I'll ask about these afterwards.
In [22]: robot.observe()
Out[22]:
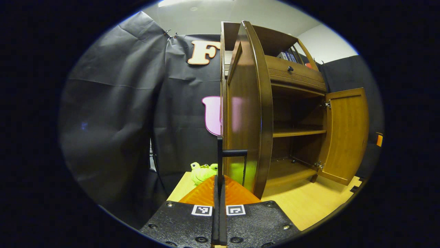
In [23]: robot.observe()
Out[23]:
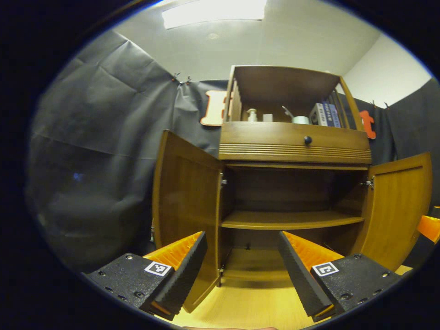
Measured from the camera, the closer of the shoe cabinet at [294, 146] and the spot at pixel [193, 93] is the shoe cabinet at [294, 146].
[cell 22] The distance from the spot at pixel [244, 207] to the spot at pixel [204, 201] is 33 millimetres.
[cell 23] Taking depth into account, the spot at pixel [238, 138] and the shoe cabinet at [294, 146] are 168 millimetres apart.
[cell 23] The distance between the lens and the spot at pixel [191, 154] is 287 millimetres.
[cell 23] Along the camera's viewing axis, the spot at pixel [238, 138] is 432 millimetres out.
